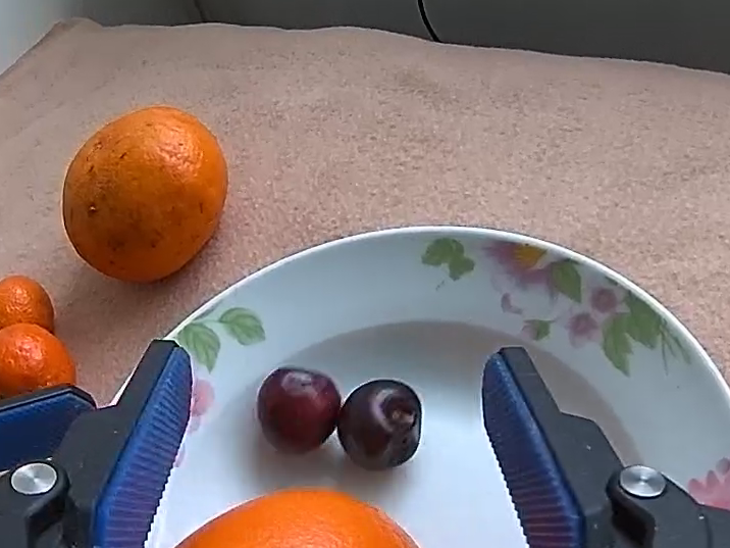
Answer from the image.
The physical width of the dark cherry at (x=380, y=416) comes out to 0.022 metres.
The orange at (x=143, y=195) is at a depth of 0.217 metres.
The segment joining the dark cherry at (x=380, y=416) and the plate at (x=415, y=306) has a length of 0.039 metres.
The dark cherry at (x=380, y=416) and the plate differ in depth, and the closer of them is the dark cherry.
